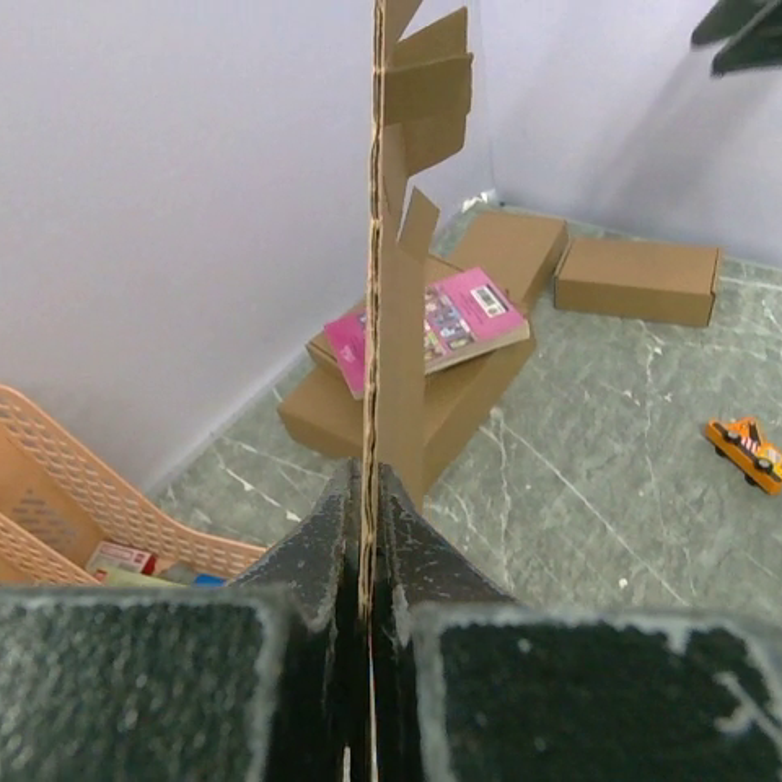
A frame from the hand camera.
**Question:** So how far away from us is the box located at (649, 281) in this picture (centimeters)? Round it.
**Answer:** 75 centimeters

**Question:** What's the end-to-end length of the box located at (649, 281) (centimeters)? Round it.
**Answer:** 18 centimeters

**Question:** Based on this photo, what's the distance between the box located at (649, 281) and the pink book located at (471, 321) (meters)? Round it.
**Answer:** 0.23 meters

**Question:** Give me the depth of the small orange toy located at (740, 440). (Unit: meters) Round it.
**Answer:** 0.61 meters

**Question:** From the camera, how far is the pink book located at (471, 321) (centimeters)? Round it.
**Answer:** 69 centimeters

